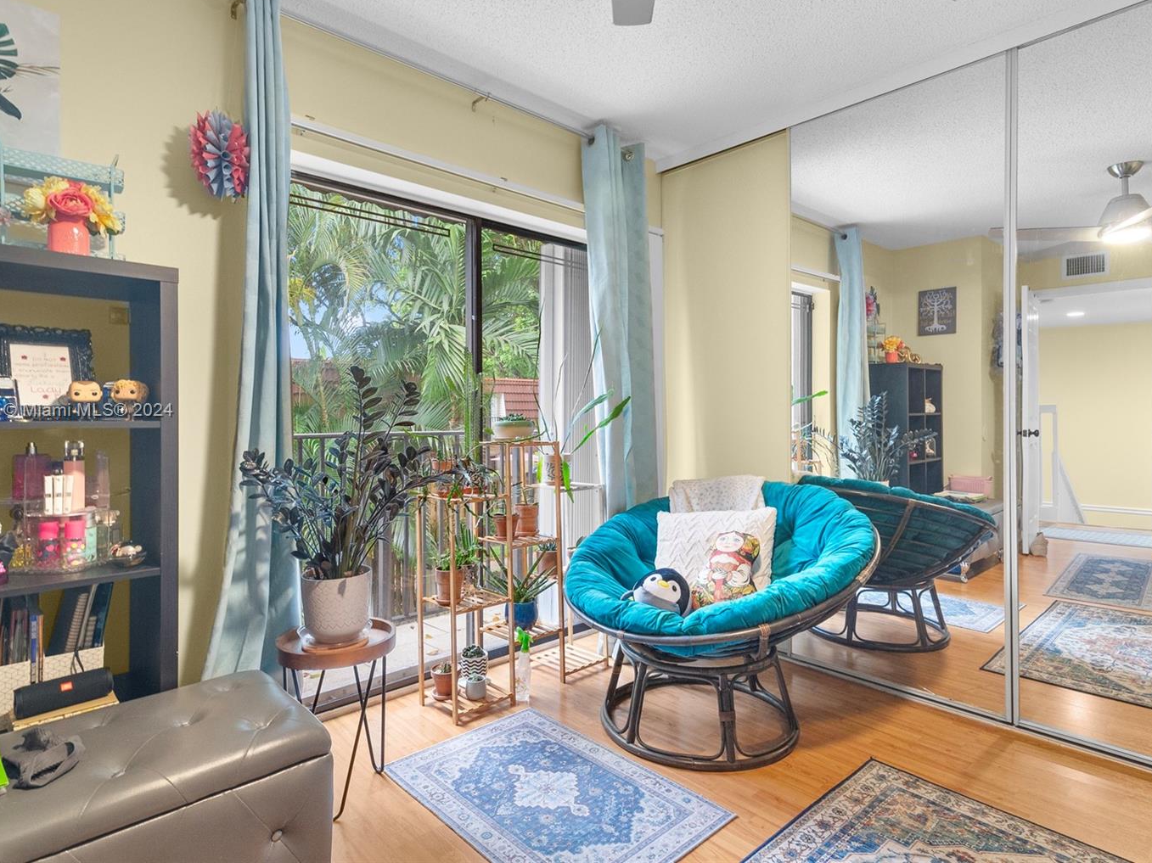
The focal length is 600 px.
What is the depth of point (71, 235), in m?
1.438
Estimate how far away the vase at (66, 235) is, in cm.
148.2
